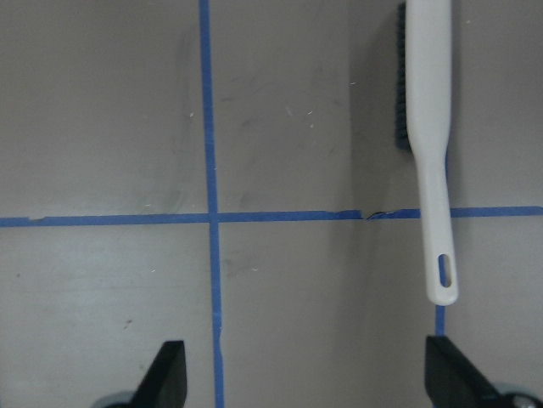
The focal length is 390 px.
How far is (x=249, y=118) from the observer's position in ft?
1.297

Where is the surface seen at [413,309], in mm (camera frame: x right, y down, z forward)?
(150, 111, 418)

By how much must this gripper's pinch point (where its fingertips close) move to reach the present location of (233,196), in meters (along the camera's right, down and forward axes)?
(-0.052, -0.067, 0.243)

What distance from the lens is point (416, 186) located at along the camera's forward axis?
1.326 ft

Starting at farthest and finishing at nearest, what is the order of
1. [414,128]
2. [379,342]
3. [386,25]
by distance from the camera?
[379,342] > [386,25] > [414,128]

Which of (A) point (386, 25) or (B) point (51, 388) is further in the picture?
(B) point (51, 388)

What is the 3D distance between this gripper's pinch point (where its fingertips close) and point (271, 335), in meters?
0.271

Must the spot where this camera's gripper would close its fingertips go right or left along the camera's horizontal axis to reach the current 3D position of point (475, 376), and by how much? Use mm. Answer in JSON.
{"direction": "right", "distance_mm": 47}

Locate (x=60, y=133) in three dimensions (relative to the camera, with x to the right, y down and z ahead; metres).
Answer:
(-0.212, -0.072, 0.394)

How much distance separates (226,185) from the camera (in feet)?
1.319

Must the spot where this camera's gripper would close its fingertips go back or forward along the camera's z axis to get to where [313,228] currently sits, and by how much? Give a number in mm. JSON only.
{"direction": "forward", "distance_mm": 247}

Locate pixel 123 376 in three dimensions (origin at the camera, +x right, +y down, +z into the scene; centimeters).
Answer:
(-16.0, 18.3, 42.2)

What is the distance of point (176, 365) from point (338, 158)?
0.994 feet

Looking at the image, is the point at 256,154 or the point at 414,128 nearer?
the point at 414,128

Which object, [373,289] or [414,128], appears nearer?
[414,128]

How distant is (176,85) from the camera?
1.283ft

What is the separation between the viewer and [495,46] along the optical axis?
390 millimetres

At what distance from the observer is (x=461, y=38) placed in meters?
0.389

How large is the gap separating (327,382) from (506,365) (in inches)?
7.70

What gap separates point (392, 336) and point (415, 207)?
0.456 ft

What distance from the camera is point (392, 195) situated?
1.329 ft

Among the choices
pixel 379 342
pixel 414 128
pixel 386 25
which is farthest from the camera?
pixel 379 342

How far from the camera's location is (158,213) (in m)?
0.404

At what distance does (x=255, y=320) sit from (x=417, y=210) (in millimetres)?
204

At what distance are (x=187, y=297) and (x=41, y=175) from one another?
19.3cm

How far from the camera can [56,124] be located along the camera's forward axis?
39.3 centimetres
